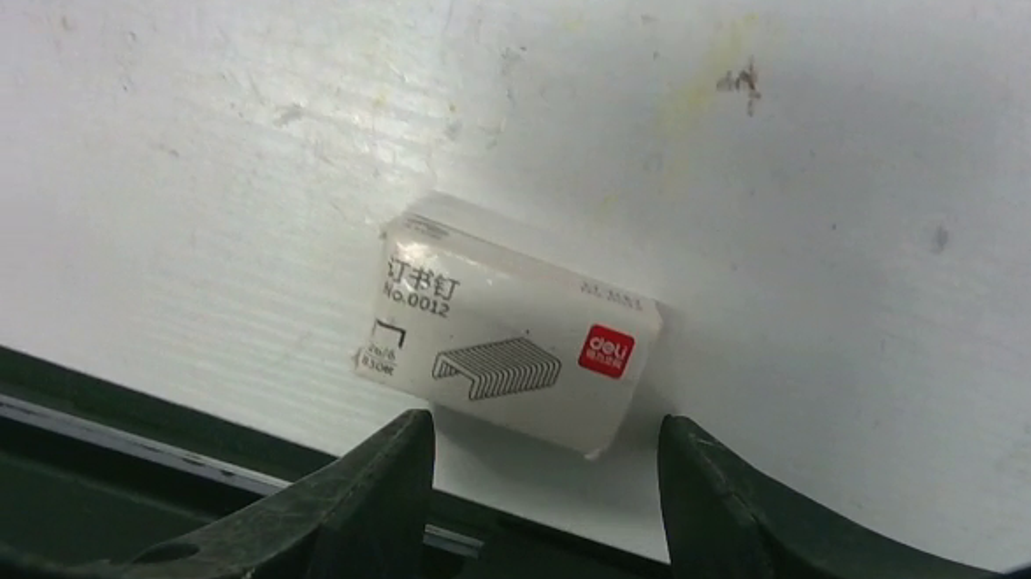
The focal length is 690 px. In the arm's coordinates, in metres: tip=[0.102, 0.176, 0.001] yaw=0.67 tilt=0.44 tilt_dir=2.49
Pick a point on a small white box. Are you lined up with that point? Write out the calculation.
Small white box: pixel (497, 334)
Spot straight below the gripper: (547, 418)
Offset right in the picture ≈ -0.006 m
Offset up in the picture ≈ 0.028 m
Picture right, in the arm's axes = (cos(yaw), sin(yaw)) = (cos(0.67), sin(0.67)) = (0.784, 0.621)
Picture up, in the arm's axes = (-sin(yaw), cos(yaw)) = (-0.621, 0.784)
Move = offset right · picture right + offset up · picture up = -0.006 · (0.784, 0.621) + 0.028 · (-0.621, 0.784) = (-0.022, 0.018) m
New position = tip + move = (0.102, 0.176) + (-0.022, 0.018) = (0.080, 0.194) m
Distance to move = √((-0.022)² + 0.018²) = 0.028 m
Lined up (within 0.02 m)? 0.028 ≥ 0.02, so no
